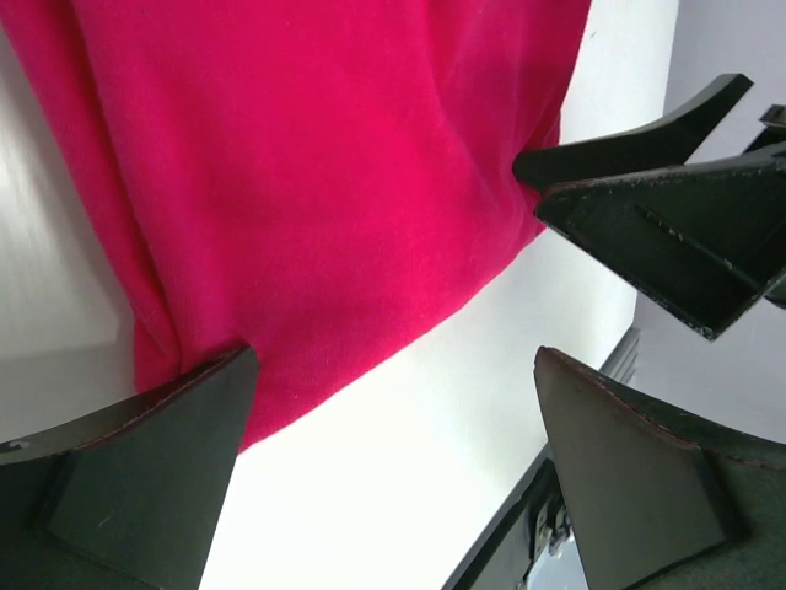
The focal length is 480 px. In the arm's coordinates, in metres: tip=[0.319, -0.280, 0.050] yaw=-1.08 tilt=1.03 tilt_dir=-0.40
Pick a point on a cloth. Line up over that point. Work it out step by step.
Cloth: pixel (301, 196)
Going straight down, the gripper lands at: (329, 338)
Error right in the picture ≈ -0.007 m
Error up in the picture ≈ 0.048 m
Picture right, in the arm's axes = (cos(yaw), sin(yaw)) = (cos(-1.08), sin(-1.08)) = (0.471, -0.882)
Picture up, in the arm's axes = (-sin(yaw), cos(yaw)) = (0.882, 0.471)
Move = error right × picture right + error up × picture up = -0.007 × (0.471, -0.882) + 0.048 × (0.882, 0.471) = (0.039, 0.029) m
New position = tip + move = (0.319, -0.280) + (0.039, 0.029) = (0.358, -0.251) m
Length of the move = √(0.039² + 0.029²) = 0.049 m
Lined up to begin with (within 0.02 m)? 0.049 ≥ 0.02, so no
